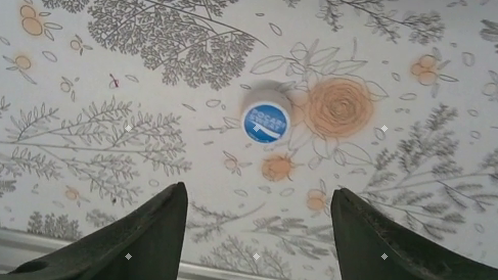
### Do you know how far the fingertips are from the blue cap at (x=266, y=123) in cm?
My estimate: 8 cm.

